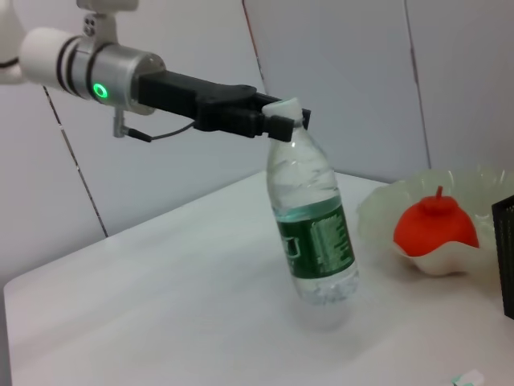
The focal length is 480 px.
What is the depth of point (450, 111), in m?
0.645
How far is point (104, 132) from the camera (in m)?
0.898
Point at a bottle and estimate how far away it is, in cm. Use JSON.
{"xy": [302, 184], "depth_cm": 42.0}
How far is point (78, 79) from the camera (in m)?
0.450
